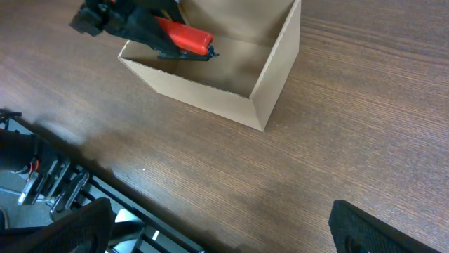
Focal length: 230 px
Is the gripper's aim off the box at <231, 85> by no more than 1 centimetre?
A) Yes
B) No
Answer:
B
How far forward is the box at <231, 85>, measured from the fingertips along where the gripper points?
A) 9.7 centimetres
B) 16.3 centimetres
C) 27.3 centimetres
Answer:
C
